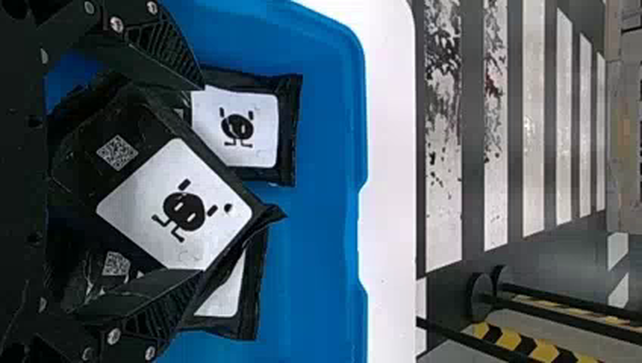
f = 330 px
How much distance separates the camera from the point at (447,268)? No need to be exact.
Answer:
1.95 m
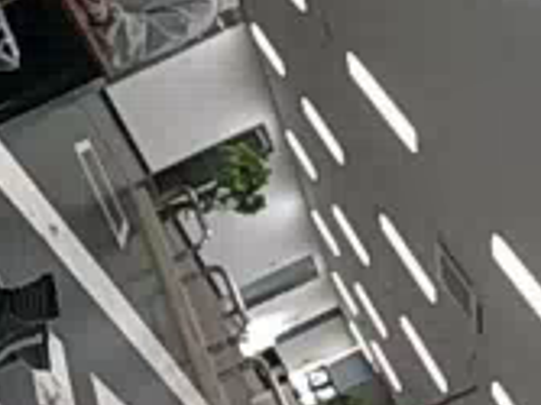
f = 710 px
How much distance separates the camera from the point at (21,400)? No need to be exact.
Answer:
2.81 m
